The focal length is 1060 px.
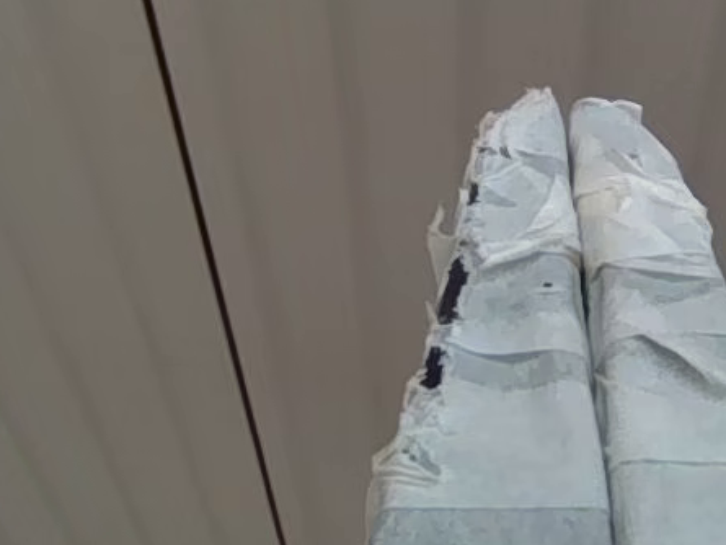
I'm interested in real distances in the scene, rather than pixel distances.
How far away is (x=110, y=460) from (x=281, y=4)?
311 mm

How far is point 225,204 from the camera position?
1.426 ft

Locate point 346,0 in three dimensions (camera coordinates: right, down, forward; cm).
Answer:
(-0.4, -9.3, 35.6)

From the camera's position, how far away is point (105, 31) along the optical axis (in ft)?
1.23

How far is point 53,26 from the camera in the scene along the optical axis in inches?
14.86

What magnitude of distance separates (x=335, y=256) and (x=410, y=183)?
0.06m

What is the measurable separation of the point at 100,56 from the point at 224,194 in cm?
7.5

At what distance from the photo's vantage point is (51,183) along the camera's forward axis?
435 millimetres

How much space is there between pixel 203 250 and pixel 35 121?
0.09m

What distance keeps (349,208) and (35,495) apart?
11.72 inches

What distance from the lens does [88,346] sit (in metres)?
0.51

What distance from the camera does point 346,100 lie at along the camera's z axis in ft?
1.27

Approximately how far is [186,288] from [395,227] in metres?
0.10

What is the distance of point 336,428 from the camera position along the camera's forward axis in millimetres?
543

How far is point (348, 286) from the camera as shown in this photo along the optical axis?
0.46 meters

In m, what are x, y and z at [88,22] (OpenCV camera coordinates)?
(-0.094, -0.088, 0.375)

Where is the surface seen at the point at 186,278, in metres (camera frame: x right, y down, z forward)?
(-0.074, 0.002, 0.469)

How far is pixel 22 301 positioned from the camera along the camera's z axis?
0.49 meters
